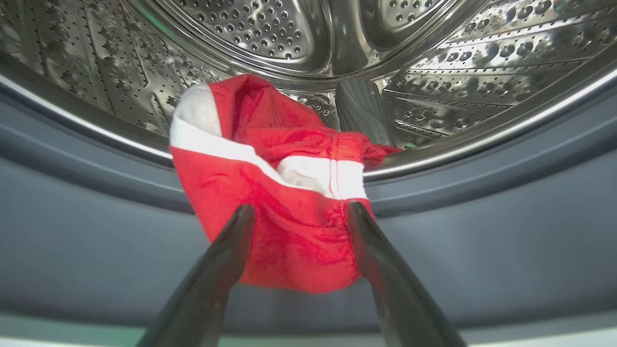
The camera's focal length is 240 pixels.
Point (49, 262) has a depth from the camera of 9.0 cm.
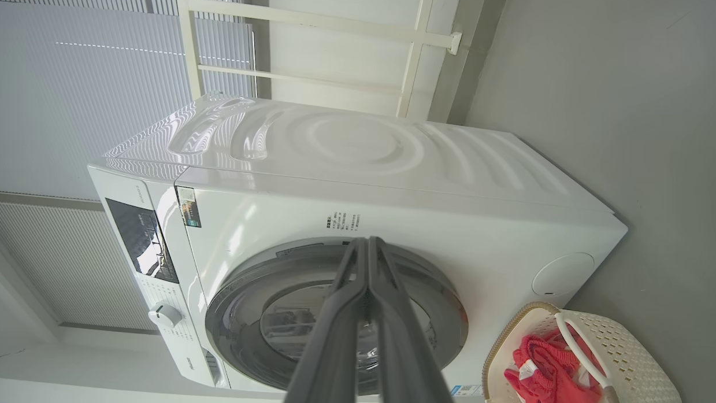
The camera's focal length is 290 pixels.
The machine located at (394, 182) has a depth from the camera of 45.2 cm.
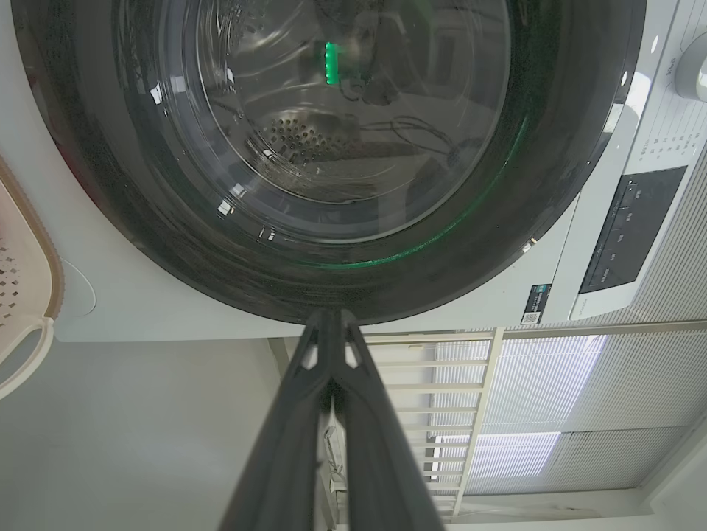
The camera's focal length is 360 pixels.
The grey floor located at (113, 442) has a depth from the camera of 63.3 cm.
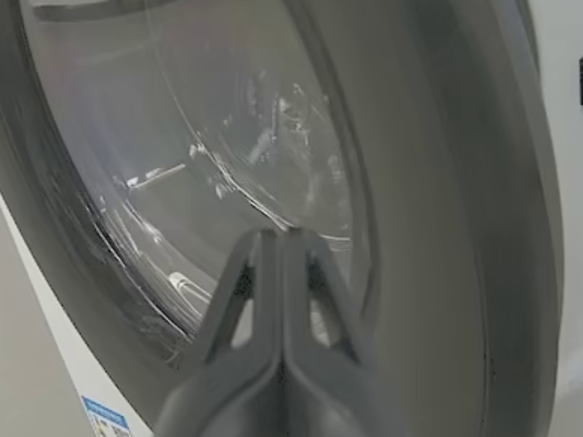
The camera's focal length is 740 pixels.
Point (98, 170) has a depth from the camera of 51.1 cm.
